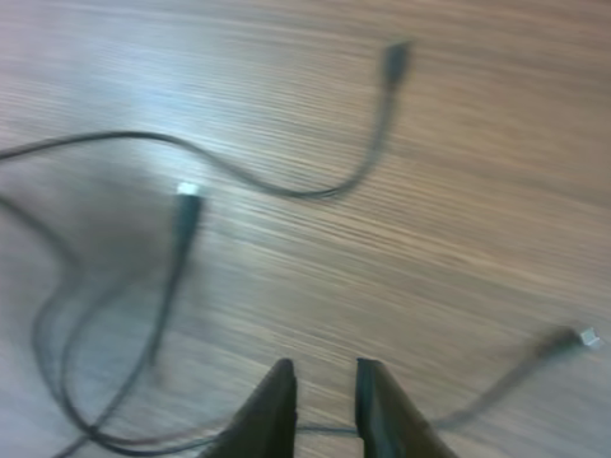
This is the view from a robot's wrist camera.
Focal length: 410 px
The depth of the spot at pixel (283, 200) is 23.6cm.
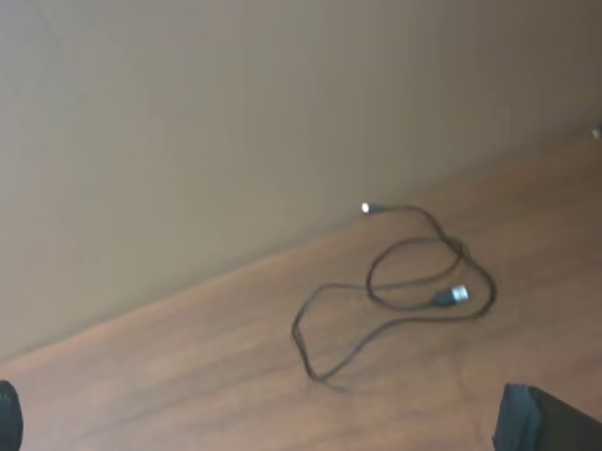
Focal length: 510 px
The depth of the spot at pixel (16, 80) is 59.9cm.
